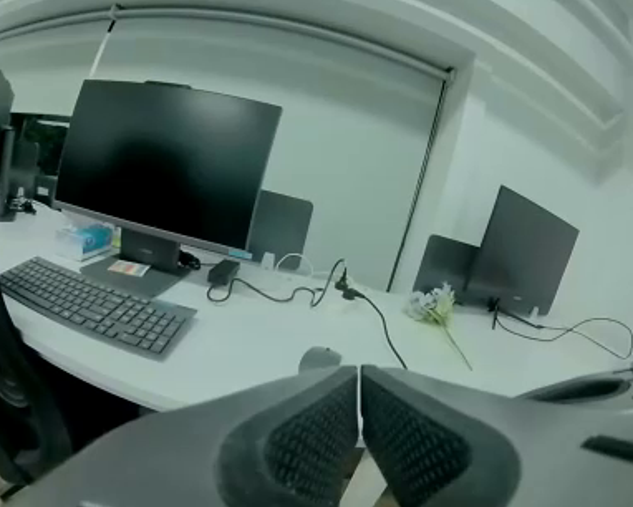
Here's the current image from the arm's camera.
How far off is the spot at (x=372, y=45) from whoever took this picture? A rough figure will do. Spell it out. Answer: Eight hundred seventy-three millimetres
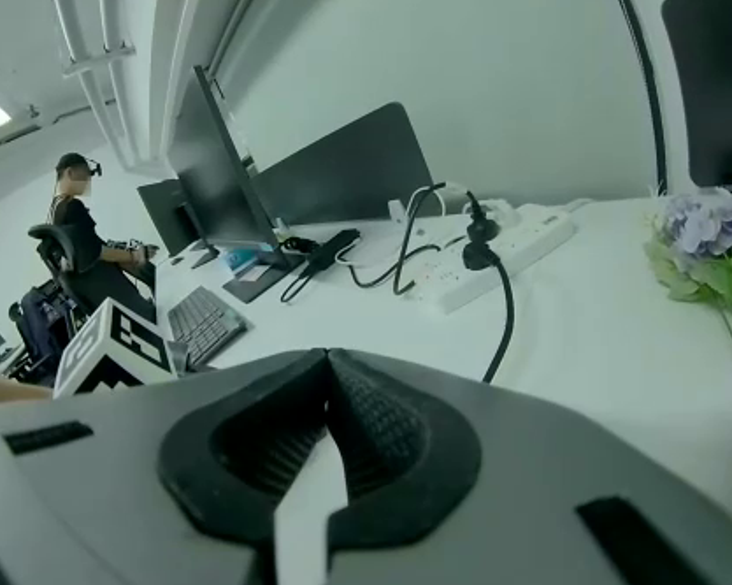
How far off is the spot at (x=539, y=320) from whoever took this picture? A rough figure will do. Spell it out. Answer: Two hundred forty-nine millimetres
